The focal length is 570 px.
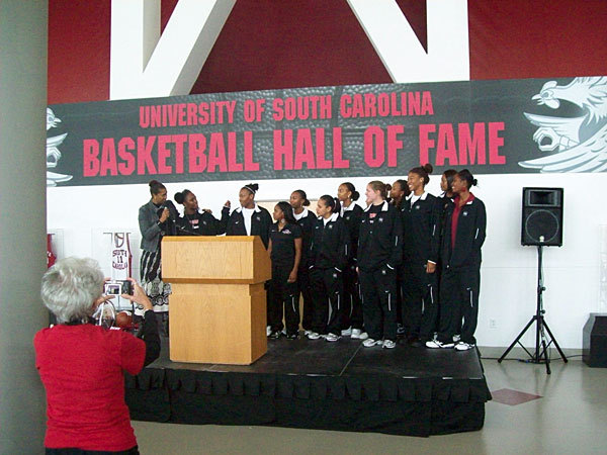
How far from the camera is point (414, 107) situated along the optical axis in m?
6.29

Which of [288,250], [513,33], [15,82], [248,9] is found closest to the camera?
[15,82]

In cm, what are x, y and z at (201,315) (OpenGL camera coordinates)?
(-71, -62, -398)

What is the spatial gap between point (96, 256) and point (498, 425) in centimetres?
520

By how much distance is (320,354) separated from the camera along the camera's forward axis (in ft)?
14.8

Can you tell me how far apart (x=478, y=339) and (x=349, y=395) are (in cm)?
285

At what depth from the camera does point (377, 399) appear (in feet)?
12.1

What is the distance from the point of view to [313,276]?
5547 mm

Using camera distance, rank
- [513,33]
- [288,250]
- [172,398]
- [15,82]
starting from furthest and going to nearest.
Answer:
[513,33], [288,250], [172,398], [15,82]

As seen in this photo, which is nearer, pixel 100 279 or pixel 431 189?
pixel 100 279

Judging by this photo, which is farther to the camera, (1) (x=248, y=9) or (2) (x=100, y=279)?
(1) (x=248, y=9)

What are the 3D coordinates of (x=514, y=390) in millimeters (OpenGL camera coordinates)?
(1717, -1330, -4656)

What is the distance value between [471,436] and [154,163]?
4.83 metres

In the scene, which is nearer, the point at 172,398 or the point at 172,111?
the point at 172,398

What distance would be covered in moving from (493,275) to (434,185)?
115cm

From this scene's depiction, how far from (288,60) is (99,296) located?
639 centimetres

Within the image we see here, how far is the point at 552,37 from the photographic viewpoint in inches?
259

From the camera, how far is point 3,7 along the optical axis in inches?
70.2

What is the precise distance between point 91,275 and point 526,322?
5.23m

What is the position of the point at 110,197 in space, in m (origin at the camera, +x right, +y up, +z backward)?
(-2.37, 0.37, -7.04)

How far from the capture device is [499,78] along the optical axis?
6.57 m

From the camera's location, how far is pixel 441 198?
5.14 metres

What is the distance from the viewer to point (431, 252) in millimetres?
5055
